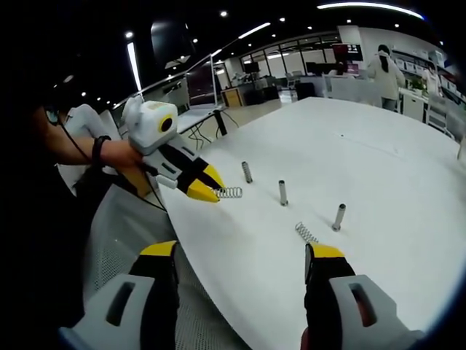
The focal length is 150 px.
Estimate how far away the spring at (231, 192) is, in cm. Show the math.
True span ~ 4.2 cm
Edge pixels: (214, 192), (242, 192)
Span in pixels = 242 - 214 = 28 px
Depth = focal length * true span / span in pixels = 150 * 4.2 / 28 = 22.5 cm
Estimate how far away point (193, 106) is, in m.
0.769
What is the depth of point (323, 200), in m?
0.274
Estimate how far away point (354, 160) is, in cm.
33.0
